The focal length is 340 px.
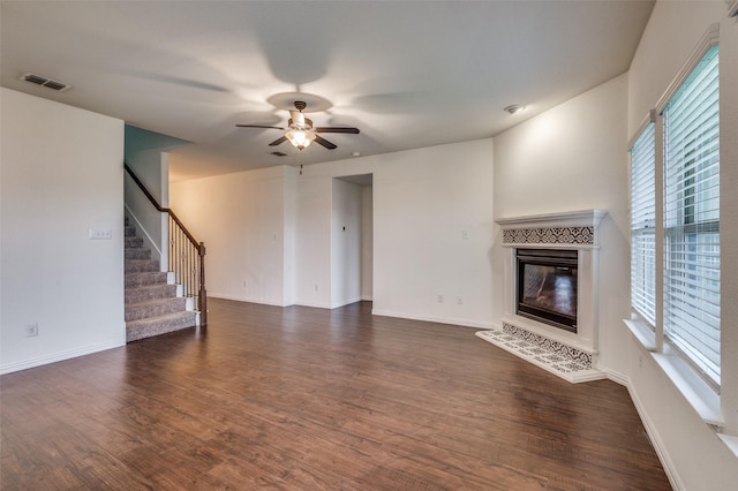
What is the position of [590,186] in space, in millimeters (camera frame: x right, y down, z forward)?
(2174, -582, 3312)

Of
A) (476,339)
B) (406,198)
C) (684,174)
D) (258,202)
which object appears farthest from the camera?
(258,202)

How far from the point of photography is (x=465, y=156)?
199 inches

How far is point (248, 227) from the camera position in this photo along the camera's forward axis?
702 centimetres

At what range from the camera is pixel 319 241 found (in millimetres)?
6520

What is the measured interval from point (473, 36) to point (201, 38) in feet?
6.42

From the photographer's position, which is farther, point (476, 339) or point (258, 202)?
point (258, 202)

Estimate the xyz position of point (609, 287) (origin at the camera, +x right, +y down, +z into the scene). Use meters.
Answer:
(2.24, 0.39, 3.15)

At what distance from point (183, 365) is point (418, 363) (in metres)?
2.42

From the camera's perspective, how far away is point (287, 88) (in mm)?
3219

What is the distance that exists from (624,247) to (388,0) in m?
2.81

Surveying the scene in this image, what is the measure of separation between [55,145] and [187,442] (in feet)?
11.4

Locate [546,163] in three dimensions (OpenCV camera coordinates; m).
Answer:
(2.03, -0.95, 3.89)

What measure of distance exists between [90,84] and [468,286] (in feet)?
16.3

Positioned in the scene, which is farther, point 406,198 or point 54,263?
point 406,198

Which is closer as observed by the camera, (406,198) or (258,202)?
(406,198)

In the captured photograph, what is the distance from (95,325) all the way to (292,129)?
324 cm

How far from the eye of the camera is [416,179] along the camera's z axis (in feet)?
18.0

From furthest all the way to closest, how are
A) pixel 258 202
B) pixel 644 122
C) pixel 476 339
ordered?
1. pixel 258 202
2. pixel 476 339
3. pixel 644 122

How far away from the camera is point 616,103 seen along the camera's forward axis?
3.05 meters

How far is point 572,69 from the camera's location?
2.93 metres

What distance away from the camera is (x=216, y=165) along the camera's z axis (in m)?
6.44

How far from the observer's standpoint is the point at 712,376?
56.4 inches
